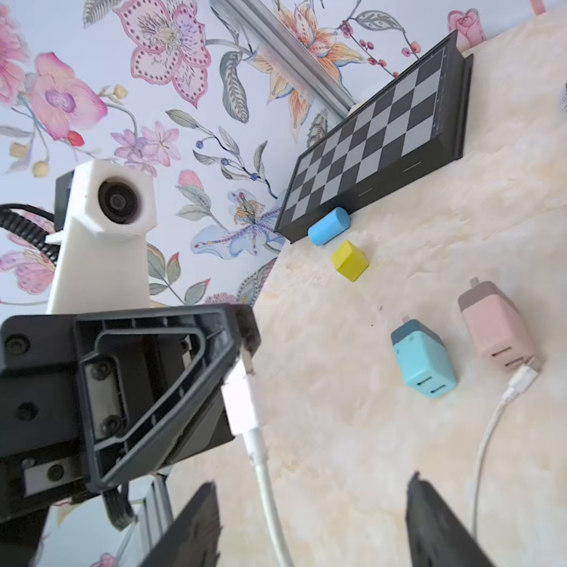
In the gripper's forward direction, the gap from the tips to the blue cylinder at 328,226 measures 17 in.
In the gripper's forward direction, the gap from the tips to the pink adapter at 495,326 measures 5 in.
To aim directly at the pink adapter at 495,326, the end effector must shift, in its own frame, down.
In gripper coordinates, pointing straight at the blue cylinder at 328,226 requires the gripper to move down.
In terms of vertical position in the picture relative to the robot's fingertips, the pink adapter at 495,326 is further up.
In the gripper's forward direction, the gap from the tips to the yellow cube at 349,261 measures 13 in.
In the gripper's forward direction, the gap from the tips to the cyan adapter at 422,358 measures 6 in.
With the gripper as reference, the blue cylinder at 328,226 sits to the right.
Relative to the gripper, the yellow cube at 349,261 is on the right.
